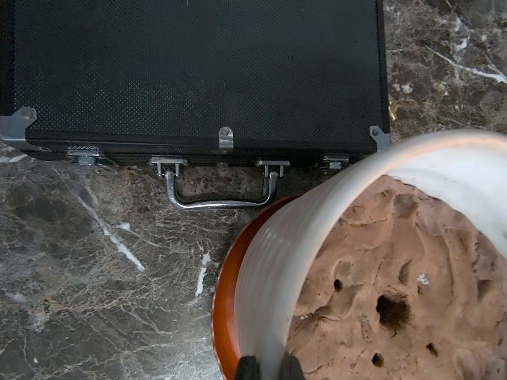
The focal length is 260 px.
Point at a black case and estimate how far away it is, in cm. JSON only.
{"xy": [129, 78], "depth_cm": 18.7}
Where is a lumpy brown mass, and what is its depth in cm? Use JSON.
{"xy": [399, 333], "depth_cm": 13.3}
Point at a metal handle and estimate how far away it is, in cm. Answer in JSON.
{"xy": [272, 176], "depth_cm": 25.8}
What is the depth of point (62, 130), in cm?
17.6
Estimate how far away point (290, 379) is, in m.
0.079
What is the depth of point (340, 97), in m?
0.224
